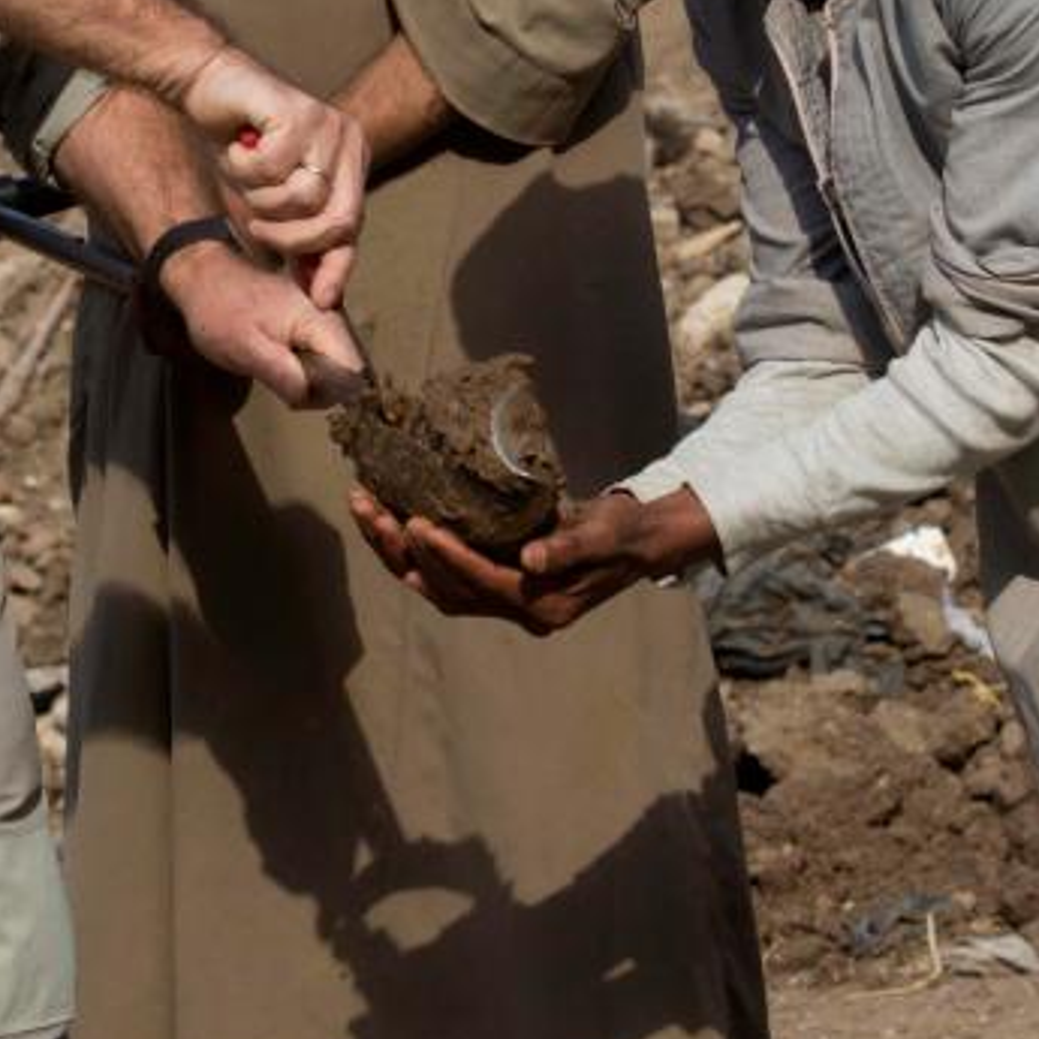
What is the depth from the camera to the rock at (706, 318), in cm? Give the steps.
Edges: (748, 277), (677, 349)
Real size across the view ≈ 22.5 cm
Size in pixels = sqrt((748 - 677)^2 + (349 - 277)^2) = 101 px
Focal length ≈ 3770 px
Depth = focal length * real size / size in pixels = 3770 * 22.5 / 101 = 839.9 cm
